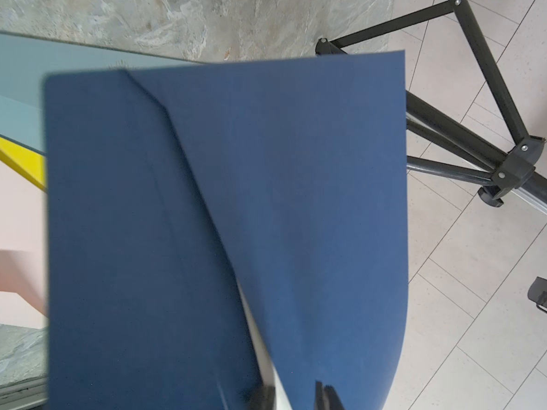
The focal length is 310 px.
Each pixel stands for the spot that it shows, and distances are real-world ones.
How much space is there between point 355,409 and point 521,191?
31.0 cm

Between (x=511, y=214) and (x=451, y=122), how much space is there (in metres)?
0.378

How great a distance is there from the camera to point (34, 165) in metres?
0.238

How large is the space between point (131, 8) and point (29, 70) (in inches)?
2.93

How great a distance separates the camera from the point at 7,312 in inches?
11.50

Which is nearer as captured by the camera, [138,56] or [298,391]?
[298,391]

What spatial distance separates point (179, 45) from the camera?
0.271m

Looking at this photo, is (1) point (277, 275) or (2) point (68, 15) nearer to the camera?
(1) point (277, 275)

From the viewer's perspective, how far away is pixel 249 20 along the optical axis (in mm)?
308

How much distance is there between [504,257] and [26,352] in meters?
0.736

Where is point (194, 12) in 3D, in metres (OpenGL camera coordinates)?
(-0.062, 0.145, -0.264)

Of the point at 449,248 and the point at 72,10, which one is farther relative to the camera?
the point at 449,248

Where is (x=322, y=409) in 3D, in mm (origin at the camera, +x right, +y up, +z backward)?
(13, -50, -79)

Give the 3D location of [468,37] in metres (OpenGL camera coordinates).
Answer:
(0.191, 0.153, -0.297)

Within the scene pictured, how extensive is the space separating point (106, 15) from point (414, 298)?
23.61 inches

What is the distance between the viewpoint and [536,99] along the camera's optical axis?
43.9 centimetres

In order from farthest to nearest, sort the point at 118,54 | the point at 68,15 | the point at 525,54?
the point at 525,54
the point at 118,54
the point at 68,15

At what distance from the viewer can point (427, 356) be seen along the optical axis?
1.803 feet

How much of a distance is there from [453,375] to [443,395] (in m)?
0.039

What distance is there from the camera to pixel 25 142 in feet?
0.741

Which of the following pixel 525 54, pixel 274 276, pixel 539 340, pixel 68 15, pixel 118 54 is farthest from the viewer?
pixel 539 340

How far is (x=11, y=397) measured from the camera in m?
0.365

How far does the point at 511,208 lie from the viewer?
0.570 meters
